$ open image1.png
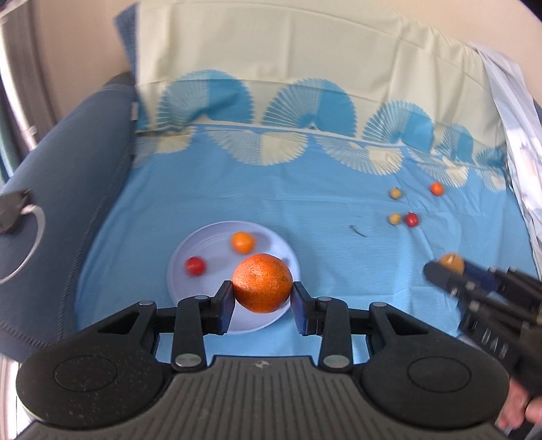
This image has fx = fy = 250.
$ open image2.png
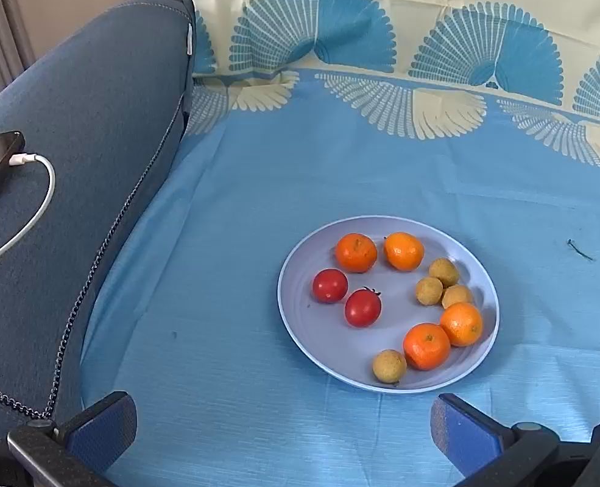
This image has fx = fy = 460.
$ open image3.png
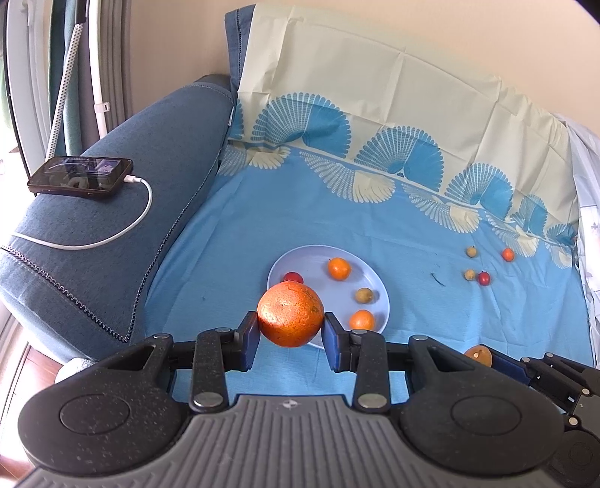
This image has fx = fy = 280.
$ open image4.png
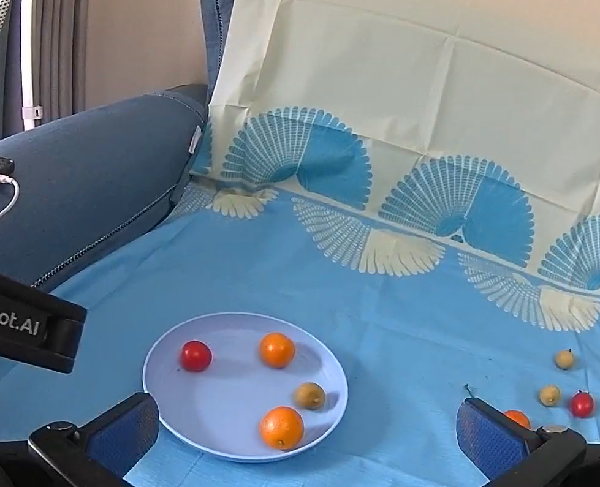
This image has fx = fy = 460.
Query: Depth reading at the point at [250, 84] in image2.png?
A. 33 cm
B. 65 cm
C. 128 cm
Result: B
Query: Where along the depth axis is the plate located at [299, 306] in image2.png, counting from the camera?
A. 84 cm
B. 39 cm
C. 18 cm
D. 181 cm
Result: B
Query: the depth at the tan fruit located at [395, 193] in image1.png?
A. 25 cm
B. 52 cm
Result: B
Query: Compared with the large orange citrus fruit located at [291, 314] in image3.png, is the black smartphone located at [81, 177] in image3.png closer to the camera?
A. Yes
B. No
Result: B
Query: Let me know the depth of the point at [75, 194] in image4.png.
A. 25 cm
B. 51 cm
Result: B
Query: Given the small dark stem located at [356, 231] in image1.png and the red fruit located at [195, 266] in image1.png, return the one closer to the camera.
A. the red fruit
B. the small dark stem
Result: A
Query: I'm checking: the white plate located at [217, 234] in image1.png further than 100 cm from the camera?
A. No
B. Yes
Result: A
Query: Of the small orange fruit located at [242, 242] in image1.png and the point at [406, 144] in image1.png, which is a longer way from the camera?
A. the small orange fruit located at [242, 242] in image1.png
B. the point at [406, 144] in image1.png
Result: B
